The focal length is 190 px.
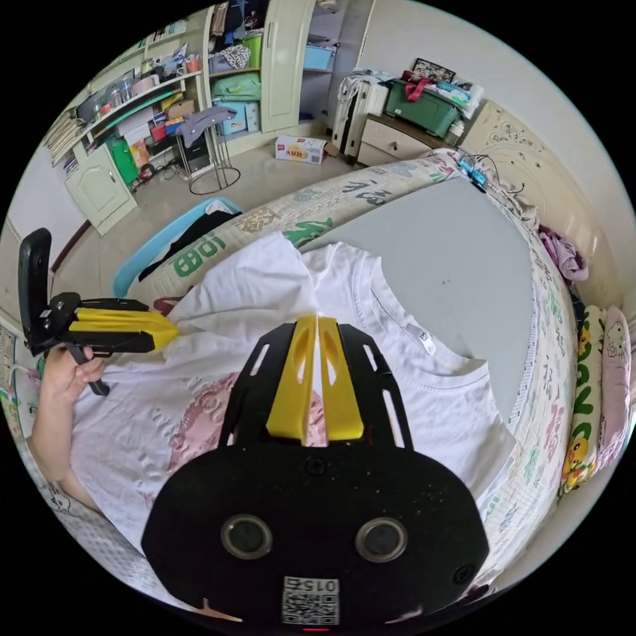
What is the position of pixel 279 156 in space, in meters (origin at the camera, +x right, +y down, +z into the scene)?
(-0.416, -1.886, 1.585)

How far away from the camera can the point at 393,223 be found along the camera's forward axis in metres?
0.448

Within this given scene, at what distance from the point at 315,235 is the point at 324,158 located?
2095 millimetres

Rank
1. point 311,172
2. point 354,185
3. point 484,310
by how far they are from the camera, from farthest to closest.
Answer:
point 311,172, point 354,185, point 484,310

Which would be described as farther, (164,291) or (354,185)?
(354,185)

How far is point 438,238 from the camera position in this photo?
1.499ft

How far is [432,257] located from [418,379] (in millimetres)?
325

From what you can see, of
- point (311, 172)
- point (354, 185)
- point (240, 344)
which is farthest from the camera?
point (311, 172)

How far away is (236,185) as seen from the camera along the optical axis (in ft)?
4.624

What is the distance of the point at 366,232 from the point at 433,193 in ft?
1.652

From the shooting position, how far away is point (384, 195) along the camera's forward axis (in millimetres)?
524

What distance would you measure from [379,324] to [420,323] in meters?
0.098

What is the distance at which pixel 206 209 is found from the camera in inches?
29.83

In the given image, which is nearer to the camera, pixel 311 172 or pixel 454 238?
pixel 454 238

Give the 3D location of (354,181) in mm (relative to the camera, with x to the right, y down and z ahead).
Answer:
(134, -511, 553)

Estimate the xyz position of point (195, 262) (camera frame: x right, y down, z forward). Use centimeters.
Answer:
(-27.6, -13.9, 35.9)

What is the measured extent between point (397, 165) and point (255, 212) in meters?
0.781

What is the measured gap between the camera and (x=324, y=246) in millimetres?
383

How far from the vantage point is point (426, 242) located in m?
0.440

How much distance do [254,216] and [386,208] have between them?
14.89 inches

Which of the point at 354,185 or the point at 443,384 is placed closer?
the point at 443,384

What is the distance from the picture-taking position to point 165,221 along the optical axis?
1.208 metres

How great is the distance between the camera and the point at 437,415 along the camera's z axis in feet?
0.943
